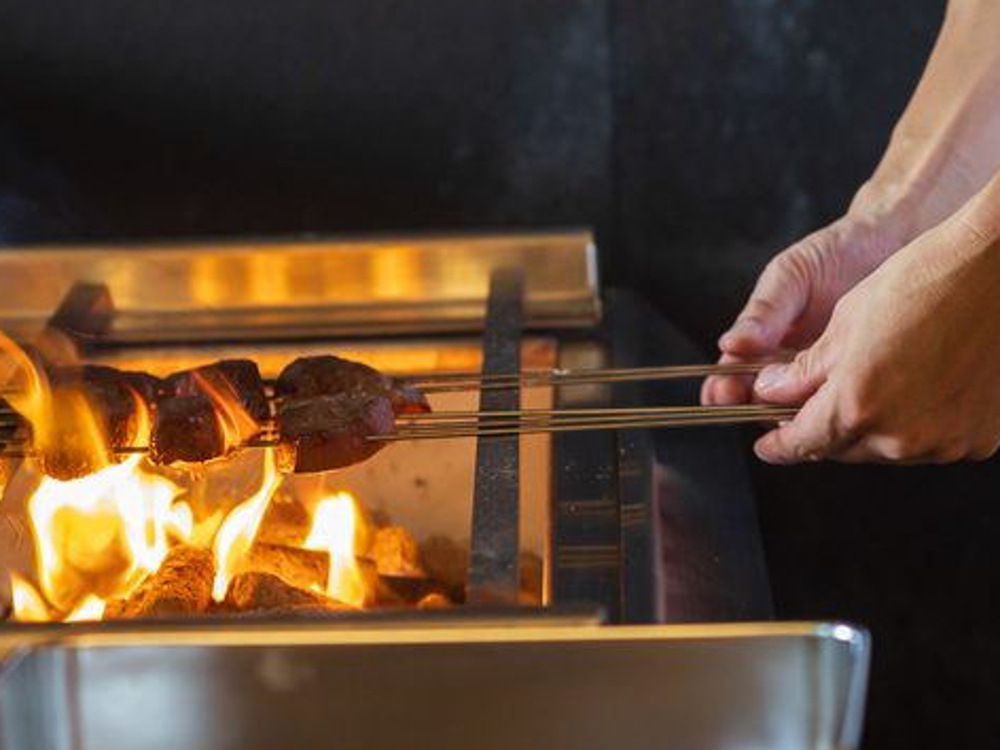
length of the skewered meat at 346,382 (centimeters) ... 6.2
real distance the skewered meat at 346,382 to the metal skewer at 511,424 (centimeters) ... 8.6
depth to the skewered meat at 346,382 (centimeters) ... 92.2
